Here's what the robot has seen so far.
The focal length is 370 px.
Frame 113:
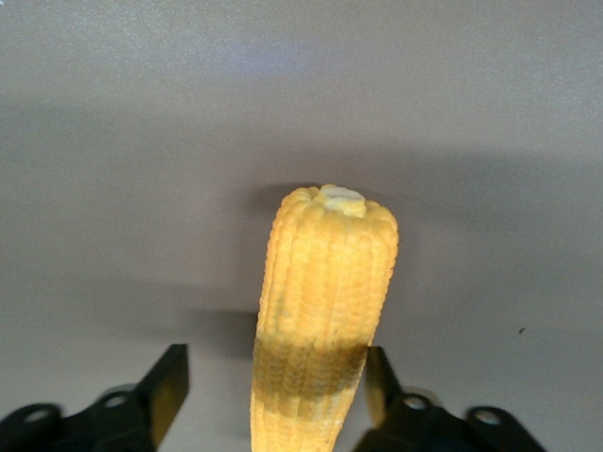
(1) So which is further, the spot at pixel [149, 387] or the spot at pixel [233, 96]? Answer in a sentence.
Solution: The spot at pixel [233, 96] is further away.
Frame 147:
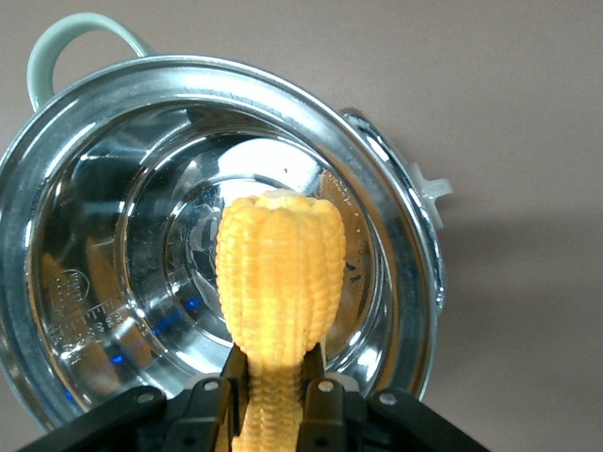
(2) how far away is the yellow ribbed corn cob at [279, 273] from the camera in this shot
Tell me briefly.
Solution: Roughly 12 centimetres.
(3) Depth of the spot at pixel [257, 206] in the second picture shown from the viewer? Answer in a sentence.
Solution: I'd say 13 centimetres.
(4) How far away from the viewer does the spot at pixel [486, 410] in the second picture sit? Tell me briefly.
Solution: Close to 29 centimetres.
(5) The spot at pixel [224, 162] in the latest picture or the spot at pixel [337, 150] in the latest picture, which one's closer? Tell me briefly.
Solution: the spot at pixel [337, 150] in the latest picture
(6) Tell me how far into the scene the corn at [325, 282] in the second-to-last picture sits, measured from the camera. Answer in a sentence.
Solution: I'd estimate 13 centimetres.
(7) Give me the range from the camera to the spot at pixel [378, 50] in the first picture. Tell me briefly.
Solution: Maybe 15 centimetres.
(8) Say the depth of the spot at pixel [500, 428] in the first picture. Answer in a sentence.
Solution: It's about 10 centimetres away.
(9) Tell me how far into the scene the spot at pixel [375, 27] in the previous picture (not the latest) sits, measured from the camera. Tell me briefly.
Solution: 15 centimetres or so.
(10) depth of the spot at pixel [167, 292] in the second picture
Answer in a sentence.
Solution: Its depth is about 24 centimetres.
